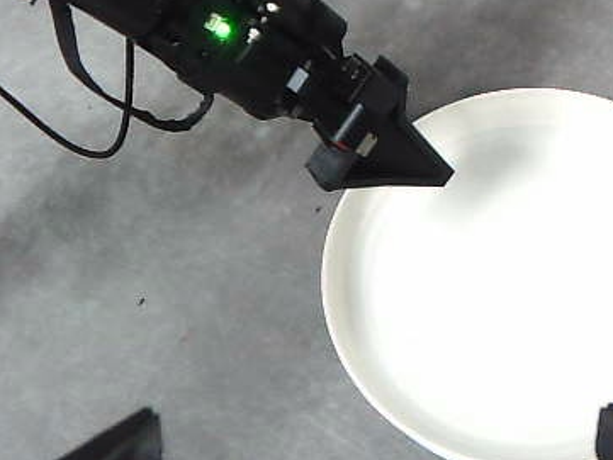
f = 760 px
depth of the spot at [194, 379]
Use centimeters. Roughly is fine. about 44cm
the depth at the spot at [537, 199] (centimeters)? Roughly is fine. about 41cm
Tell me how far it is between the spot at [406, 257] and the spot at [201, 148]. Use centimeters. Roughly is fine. about 18cm
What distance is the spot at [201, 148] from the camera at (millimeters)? about 520mm
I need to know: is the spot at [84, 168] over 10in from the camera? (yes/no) yes
